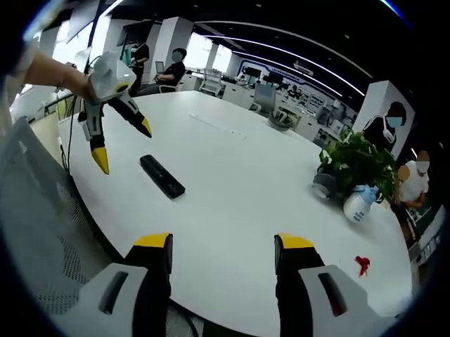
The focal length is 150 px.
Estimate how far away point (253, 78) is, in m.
4.688
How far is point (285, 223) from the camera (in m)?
0.311
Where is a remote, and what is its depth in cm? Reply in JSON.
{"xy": [163, 176], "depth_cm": 30.7}
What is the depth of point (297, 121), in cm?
234.0
